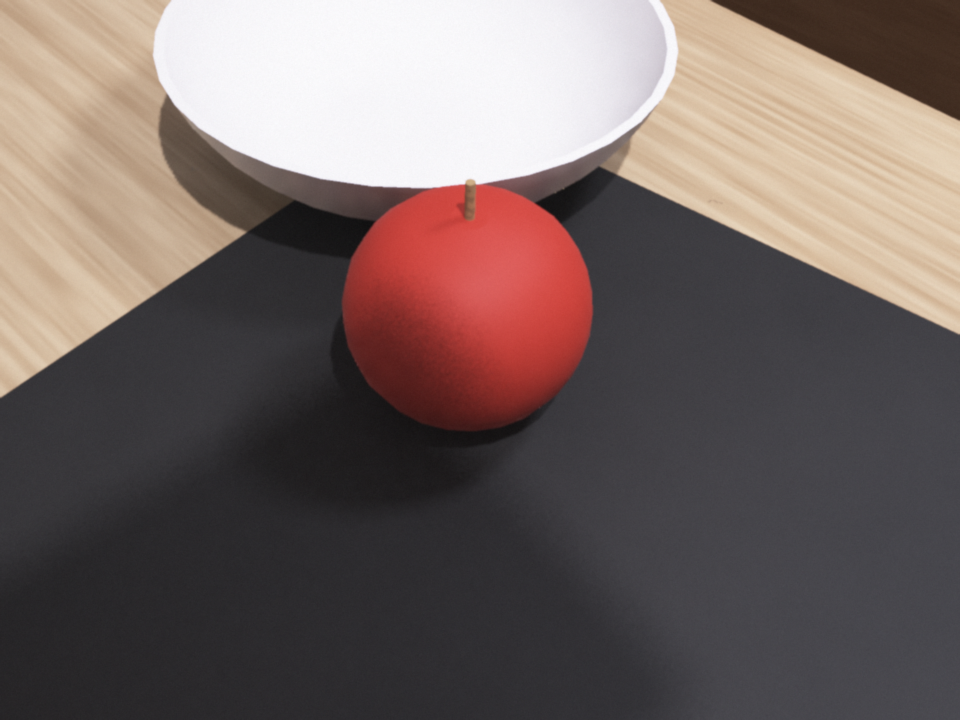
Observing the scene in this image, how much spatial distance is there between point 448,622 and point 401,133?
0.183 m

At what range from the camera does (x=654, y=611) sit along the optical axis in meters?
0.261

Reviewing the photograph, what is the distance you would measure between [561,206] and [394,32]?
0.334 feet

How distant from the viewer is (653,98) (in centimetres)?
33.0

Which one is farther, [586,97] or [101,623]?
[586,97]

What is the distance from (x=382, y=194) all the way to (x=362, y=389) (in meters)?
0.052

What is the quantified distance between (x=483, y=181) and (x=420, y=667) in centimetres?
12.5

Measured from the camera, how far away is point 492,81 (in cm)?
40.3

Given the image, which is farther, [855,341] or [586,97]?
[586,97]

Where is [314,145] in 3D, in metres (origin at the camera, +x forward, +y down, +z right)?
(0.374, -0.070, -0.054)

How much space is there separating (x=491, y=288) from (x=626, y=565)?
7.2 centimetres

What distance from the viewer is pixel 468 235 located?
26.3cm

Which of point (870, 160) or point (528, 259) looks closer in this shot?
point (528, 259)

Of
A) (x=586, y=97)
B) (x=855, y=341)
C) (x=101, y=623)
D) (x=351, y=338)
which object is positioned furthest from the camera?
(x=586, y=97)

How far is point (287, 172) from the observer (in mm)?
304

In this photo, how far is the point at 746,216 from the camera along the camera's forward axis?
36.1 centimetres

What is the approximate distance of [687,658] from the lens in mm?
252

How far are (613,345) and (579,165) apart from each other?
0.165 feet

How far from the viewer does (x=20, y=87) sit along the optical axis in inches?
15.81

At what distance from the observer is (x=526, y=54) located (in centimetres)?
40.4

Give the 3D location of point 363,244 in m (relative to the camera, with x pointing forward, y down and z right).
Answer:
(0.276, -0.028, -0.028)

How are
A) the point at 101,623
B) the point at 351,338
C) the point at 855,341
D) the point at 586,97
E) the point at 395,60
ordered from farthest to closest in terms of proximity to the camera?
the point at 395,60 → the point at 586,97 → the point at 855,341 → the point at 351,338 → the point at 101,623

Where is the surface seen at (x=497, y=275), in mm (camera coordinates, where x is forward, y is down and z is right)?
(259, -19, 4)
